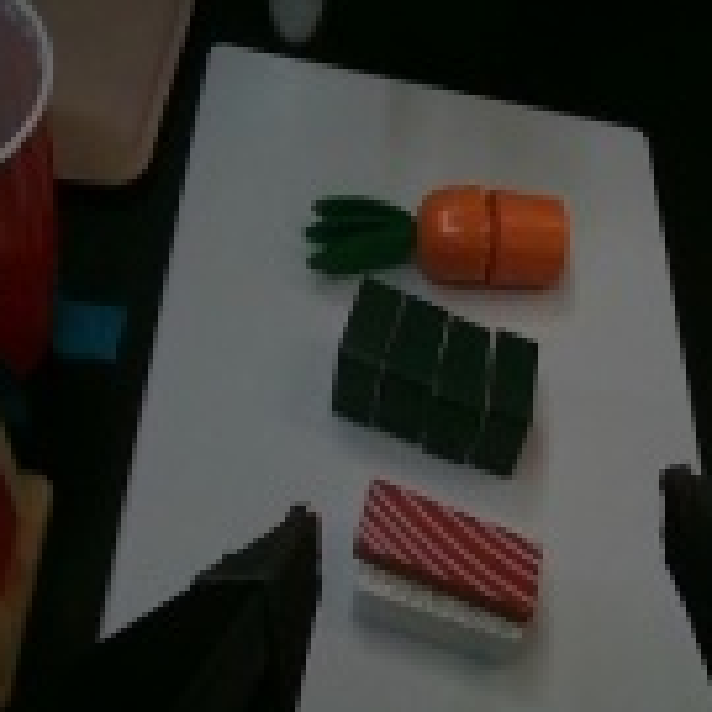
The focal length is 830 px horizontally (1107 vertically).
**What's the range from the camera to the surface at (519, 229)?**
About 0.403 m

**What is the distance between the camera and the surface at (551, 508)?**
About 0.368 m

**Report the point-to-point distance between the surface at (356, 123) and the surface at (419, 145).**
About 0.035 m

**Camera-to-surface at (150, 145) range?**
About 0.438 m

**Tell me how far into the scene the surface at (60, 566) sits, measured from the camera.**
About 0.341 m

**Say the depth of the surface at (356, 123).**
About 0.460 m

